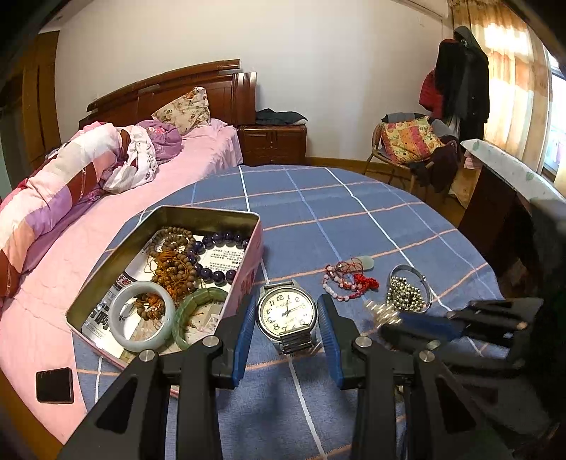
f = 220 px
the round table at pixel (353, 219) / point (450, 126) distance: 181.1 cm
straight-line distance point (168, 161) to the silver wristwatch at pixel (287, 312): 114.8 cm
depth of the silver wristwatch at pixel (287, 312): 11.7 cm
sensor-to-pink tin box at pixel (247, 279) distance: 20.2 cm
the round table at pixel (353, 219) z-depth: 31.8 cm
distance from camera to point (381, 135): 127.8 cm
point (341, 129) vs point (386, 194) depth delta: 148.0 cm
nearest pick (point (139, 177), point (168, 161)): point (139, 177)
